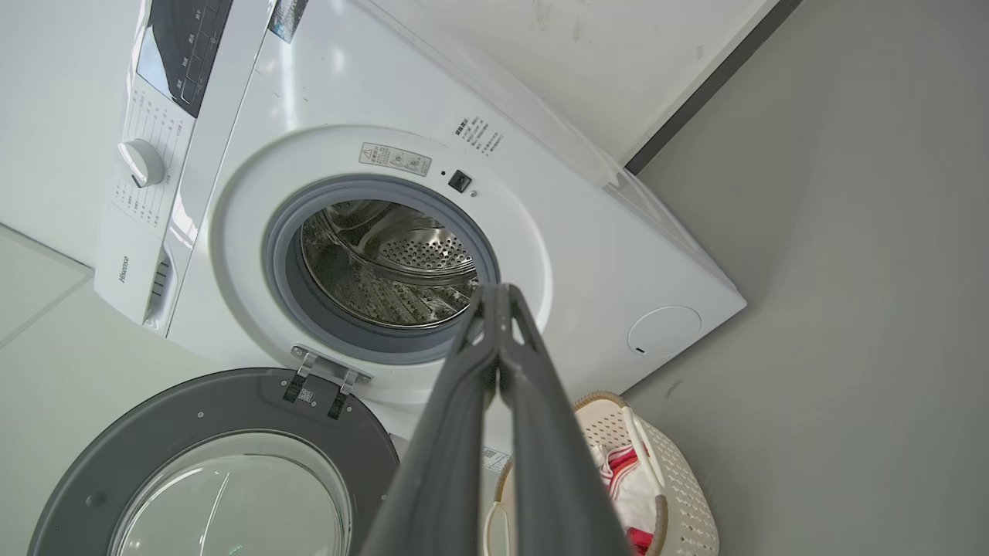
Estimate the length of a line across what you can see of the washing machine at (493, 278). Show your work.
Actual span ≈ 93.8 cm
Edges: (96, 277), (728, 279)
Span in the image = sqrt((728 - 96)^2 + (279 - 277)^2) = 632 px
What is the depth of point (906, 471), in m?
0.359
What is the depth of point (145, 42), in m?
0.391
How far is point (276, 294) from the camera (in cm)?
58.4
